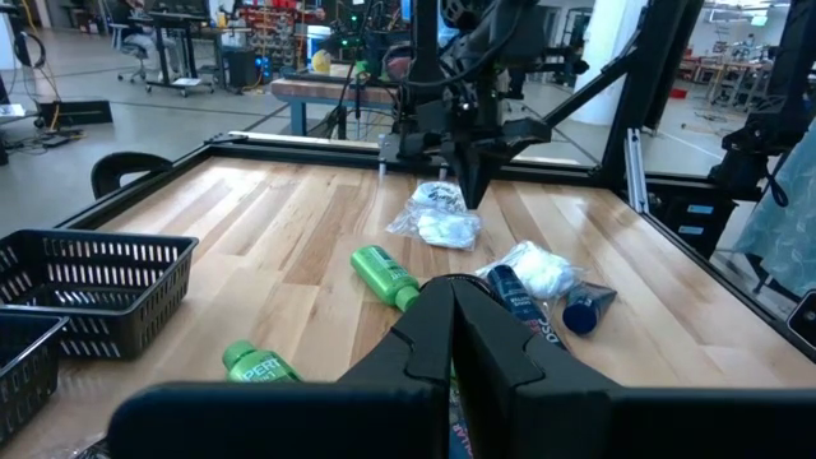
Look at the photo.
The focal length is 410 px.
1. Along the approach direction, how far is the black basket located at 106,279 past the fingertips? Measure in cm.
Close to 23.7 centimeters.
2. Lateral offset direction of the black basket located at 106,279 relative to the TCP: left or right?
For the black basket located at 106,279, it's left.
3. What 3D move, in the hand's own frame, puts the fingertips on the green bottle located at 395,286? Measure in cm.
It's 2.5 centimeters left, 11.9 centimeters down and 24.2 centimeters forward in the gripper's frame.
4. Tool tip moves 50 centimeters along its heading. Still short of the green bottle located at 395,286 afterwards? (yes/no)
No.
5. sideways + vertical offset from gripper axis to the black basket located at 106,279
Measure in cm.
It's 28.7 centimeters left and 11.1 centimeters down.
